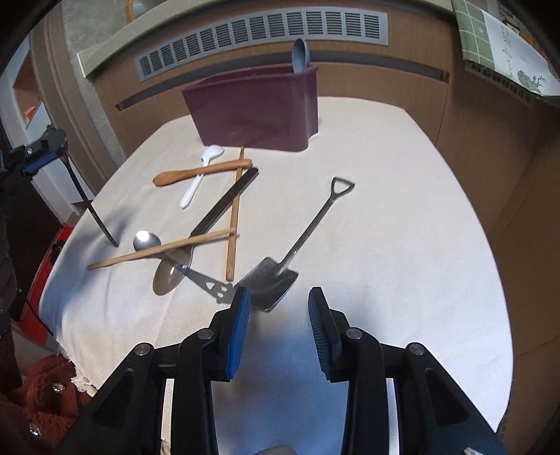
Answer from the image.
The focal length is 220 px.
The camera sees the white tablecloth located at column 385, row 245 at a depth of 16.2 cm.
The depth offset of point column 268, row 153 relative to the maroon utensil holder located at column 255, row 112 is 3.7 cm.
From the camera's viewpoint, the farther of the small steel spoon located at column 147, row 241 and the white plastic spoon located at column 201, row 174 is the white plastic spoon.
The distance from the maroon utensil holder located at column 255, row 112 to the white tablecloth located at column 385, row 245 is 20.8 cm.
